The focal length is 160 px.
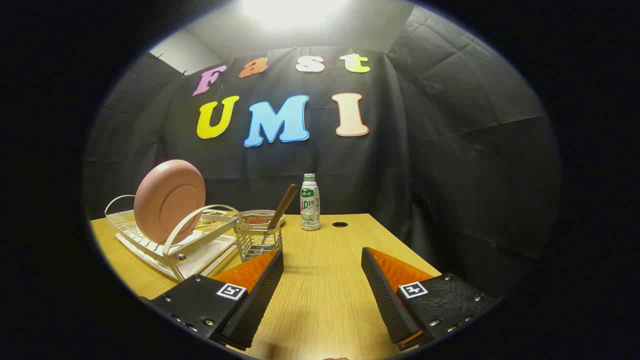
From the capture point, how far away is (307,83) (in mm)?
789

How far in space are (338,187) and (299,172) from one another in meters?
0.203

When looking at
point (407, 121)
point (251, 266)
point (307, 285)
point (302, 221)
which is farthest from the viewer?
point (407, 121)

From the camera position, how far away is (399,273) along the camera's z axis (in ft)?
0.300

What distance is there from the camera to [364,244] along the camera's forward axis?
0.360m

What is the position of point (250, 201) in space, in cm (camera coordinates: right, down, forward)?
(-37.3, 8.4, 76.1)

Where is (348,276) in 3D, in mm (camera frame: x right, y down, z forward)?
(39, 168, 226)

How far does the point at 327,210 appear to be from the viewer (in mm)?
771

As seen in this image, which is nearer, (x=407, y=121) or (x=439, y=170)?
(x=439, y=170)

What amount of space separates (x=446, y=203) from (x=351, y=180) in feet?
1.471

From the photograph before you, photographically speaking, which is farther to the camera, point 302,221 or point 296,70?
point 296,70

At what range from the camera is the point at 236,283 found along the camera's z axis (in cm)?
7.6

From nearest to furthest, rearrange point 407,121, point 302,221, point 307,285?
point 307,285 → point 302,221 → point 407,121

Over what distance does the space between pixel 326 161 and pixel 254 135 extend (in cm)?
42.0

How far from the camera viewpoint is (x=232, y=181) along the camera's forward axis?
0.761 metres

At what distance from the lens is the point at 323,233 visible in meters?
0.464

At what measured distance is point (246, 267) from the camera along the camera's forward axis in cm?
10.1

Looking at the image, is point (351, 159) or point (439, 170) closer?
point (439, 170)

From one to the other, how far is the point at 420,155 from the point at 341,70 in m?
0.779

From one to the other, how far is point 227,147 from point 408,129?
95.9 cm

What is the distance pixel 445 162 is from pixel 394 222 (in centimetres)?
41.7

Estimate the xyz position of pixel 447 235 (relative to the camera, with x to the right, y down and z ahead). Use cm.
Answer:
(48.1, 22.1, 48.1)

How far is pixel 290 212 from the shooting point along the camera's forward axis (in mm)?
758
